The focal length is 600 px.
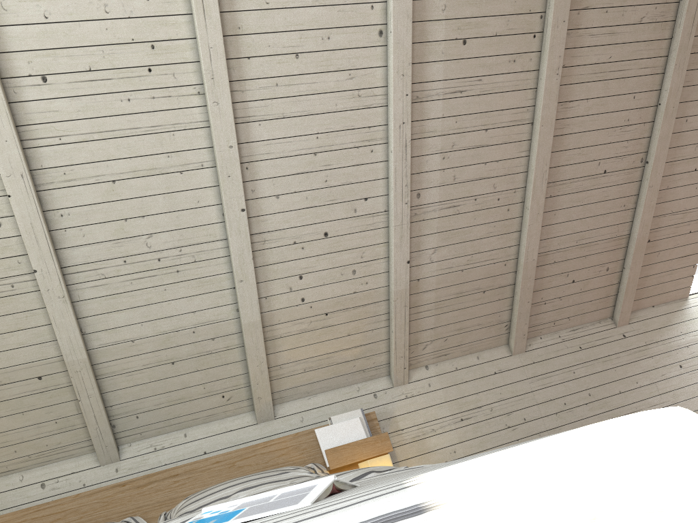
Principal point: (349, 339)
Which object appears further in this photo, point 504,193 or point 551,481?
point 504,193

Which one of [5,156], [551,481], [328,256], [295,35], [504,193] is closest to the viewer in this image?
[551,481]

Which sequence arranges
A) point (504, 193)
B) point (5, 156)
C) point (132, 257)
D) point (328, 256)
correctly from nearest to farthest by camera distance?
point (5, 156) → point (132, 257) → point (328, 256) → point (504, 193)

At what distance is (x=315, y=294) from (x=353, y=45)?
858 mm

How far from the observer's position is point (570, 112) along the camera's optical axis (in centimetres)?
230

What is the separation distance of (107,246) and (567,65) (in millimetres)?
1750

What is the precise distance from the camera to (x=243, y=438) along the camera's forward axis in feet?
7.81

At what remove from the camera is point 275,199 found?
2.04 m

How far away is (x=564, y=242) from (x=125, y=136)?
5.93 feet

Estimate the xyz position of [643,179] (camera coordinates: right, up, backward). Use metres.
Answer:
(1.27, 0.69, -2.58)

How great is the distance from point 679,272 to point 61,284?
2.77 m

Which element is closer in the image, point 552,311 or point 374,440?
point 374,440

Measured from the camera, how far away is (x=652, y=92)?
2398mm

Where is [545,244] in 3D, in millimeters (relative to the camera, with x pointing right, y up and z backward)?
(843, 406, -2571)

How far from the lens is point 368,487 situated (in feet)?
2.51

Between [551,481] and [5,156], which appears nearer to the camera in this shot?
[551,481]

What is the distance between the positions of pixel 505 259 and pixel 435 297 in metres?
0.34

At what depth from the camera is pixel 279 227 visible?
6.86 feet

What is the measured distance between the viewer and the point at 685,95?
8.09 ft

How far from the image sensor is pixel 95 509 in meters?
2.10

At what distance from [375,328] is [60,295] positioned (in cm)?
117

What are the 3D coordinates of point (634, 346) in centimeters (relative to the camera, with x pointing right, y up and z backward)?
(139, -4, -292)

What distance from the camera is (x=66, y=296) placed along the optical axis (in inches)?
74.6
